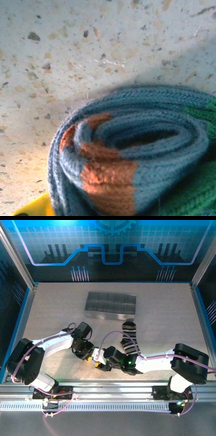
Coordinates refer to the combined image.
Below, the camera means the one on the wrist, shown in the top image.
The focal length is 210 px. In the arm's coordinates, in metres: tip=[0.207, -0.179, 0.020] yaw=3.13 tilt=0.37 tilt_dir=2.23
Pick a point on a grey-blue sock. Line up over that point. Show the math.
Grey-blue sock: pixel (156, 165)
Going straight down, the gripper lands at: (110, 166)
Offset right in the picture ≈ 0.009 m
Offset up in the picture ≈ 0.040 m
Picture right, in the arm's axes = (cos(yaw), sin(yaw)) = (cos(3.13), sin(3.13)) = (-1.000, 0.012)
Picture up, in the arm's axes = (-sin(yaw), cos(yaw)) = (-0.012, -1.000)
Move = offset right · picture right + offset up · picture up = 0.009 · (-1.000, 0.012) + 0.040 · (-0.012, -1.000) = (-0.009, -0.040) m
New position = tip + move = (0.207, -0.179) + (-0.009, -0.040) = (0.198, -0.219) m
Distance to move = √((-0.009)² + (-0.040)²) = 0.041 m
Lined up already (within 0.02 m)? 0.041 ≥ 0.02, so no
